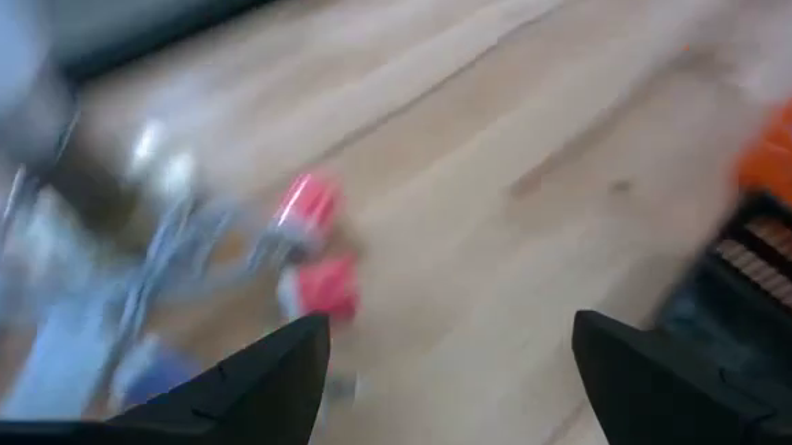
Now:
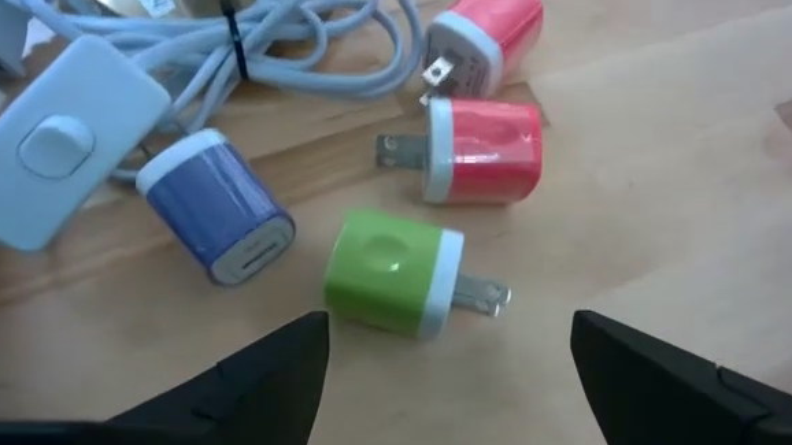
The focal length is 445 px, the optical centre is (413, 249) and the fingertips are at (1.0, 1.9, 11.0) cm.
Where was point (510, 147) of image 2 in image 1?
[335, 290]
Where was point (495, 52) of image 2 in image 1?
[312, 229]
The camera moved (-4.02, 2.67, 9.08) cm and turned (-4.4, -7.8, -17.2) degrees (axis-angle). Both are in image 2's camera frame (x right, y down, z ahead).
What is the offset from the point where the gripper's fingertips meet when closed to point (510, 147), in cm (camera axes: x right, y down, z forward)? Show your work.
Match in image 1: (335, 290)
Lens distortion: small
With the camera's turn undone = (335, 290) rotated by (4.4, 7.8, 17.2) degrees = (392, 240)
Parallax in x = 392 − 510 = -118 px
Pixels from centre = 392 − 413 = -21 px
Depth = (focal length × move right − pixels from centre × move ahead) ÷ parallax = (445 × (-4.02) − (-21) × 9.08) ÷ (-118) = (-1788.9 − (-190.68)) ÷ (-118) = -1598.22 ÷ (-118) = 13.5 cm
Right of the camera = (x − centre x) × depth ÷ focal length = (510 − 413) × 13.5 ÷ 445 = 2.9 cm
Down from the camera = (y − centre y) × depth ÷ focal length = (147 − 249) × 13.5 ÷ 445 = -3.1 cm
From the fingertips = (right, down, depth) − fingertips = (2.9, -3.1, 13.5) − (1.0, 1.9, 11.0) = (1.9, -5.0, 2.5) cm
Would the fingertips close on that exact spot? no
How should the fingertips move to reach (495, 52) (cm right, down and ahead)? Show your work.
Match in image 1: (312, 229)
Lens distortion: small
With the camera's turn undone = (312, 229) rotated by (4.4, 7.8, 17.2) degrees = (388, 176)
Parallax in y = 176 − 52 = 124 px
Pixels from centre = 176 − 249 = -73 px
Depth = (focal length × move down − pixels from centre × move ahead) ÷ parallax = (445 × 2.67 − (-73) × 9.08) ÷ 124 = (1188.15 − (-662.84)) ÷ 124 = 1850.99 ÷ 124 = 14.9 cm
Right of the camera = (x − centre x) × depth ÷ focal length = (495 − 413) × 14.9 ÷ 445 = 2.7 cm
Down from the camera = (y − centre y) × depth ÷ focal length = (52 − 249) × 14.9 ÷ 445 = -6.6 cm
From the fingertips = (right, down, depth) − fingertips = (2.7, -6.6, 14.9) − (1.0, 1.9, 11.0) = (1.7, -8.5, 3.9) cm
Would the fingertips close on that exact spot? no
